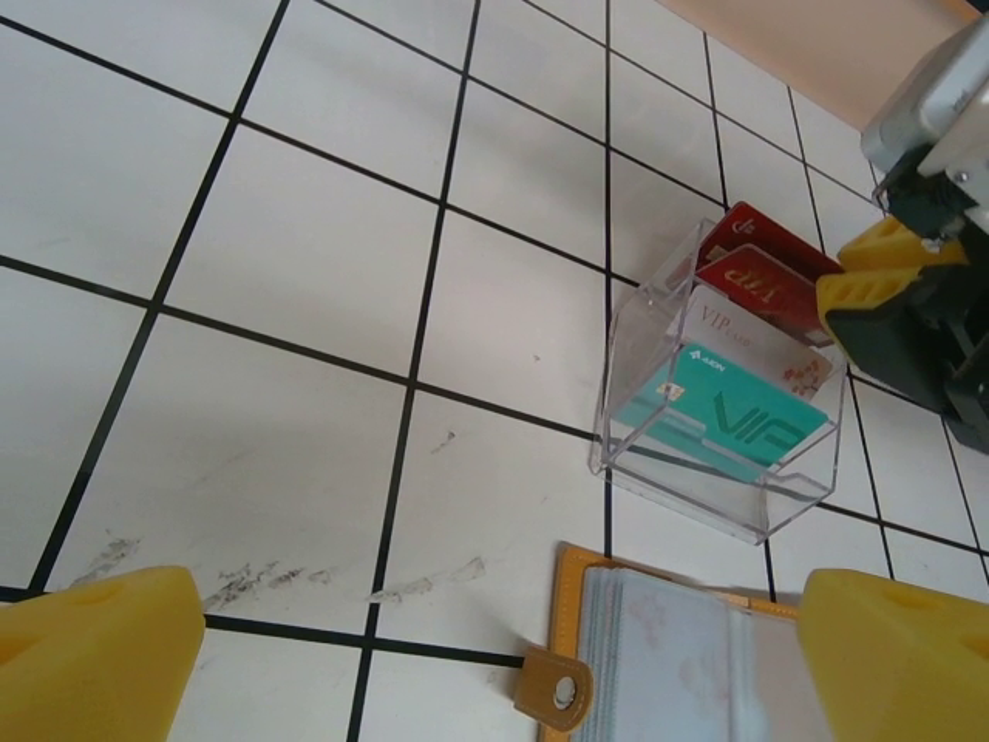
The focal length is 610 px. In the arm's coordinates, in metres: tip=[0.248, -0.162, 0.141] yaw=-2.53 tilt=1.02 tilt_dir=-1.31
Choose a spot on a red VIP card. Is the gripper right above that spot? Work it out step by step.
Red VIP card: pixel (757, 282)
Going straight down, the gripper lands at: (302, 641)
Gap right in the picture ≈ 0.173 m
Gap up in the picture ≈ 0.156 m
Picture right, in the arm's axes = (cos(yaw), sin(yaw)) = (cos(-2.53), sin(-2.53)) = (-0.819, -0.574)
Picture up, in the arm's axes = (-sin(yaw), cos(yaw)) = (0.574, -0.819)
Move = gap right × picture right + gap up × picture up = 0.173 × (-0.819, -0.574) + 0.156 × (0.574, -0.819) = (-0.052, -0.227) m
New position = tip + move = (0.248, -0.162) + (-0.052, -0.227) = (0.196, -0.389) m
Length of the move = √((-0.052)² + (-0.227)²) = 0.233 m
Lined up (within 0.02 m)? 0.233 ≥ 0.02, so no
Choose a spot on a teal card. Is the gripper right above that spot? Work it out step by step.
Teal card: pixel (757, 421)
Going straight down, the gripper lands at: (302, 641)
Gap right in the picture ≈ 0.187 m
Gap up in the picture ≈ 0.098 m
Picture right, in the arm's axes = (cos(yaw), sin(yaw)) = (cos(-2.53), sin(-2.53)) = (-0.819, -0.574)
Picture up, in the arm's axes = (-sin(yaw), cos(yaw)) = (0.574, -0.819)
Move = gap right × picture right + gap up × picture up = 0.187 × (-0.819, -0.574) + 0.098 × (0.574, -0.819) = (-0.097, -0.188) m
New position = tip + move = (0.248, -0.162) + (-0.097, -0.188) = (0.151, -0.350) m
Length of the move = √((-0.097)² + (-0.188)²) = 0.212 m
Lined up (within 0.02 m)? 0.212 ≥ 0.02, so no
